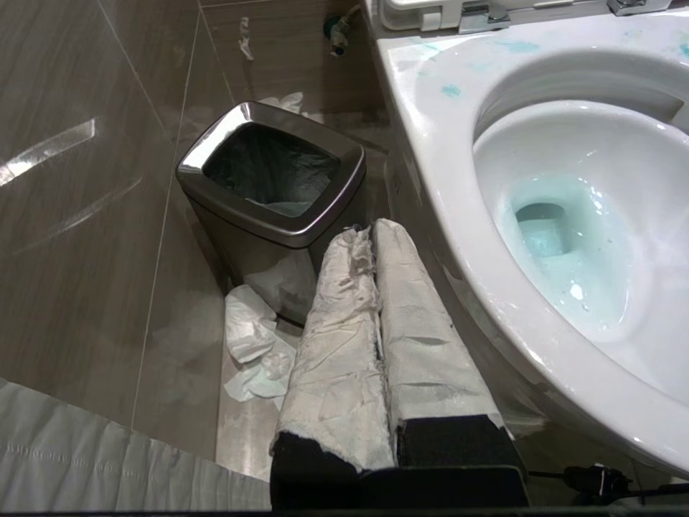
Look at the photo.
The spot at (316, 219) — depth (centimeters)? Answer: 55.8 centimeters
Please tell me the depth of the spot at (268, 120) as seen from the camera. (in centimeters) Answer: 66.2 centimeters
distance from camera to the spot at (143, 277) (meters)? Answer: 0.520 meters
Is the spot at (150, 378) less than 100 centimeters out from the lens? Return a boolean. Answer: true
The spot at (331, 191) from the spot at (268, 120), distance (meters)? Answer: 0.163 meters
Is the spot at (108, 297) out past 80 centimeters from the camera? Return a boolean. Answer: false
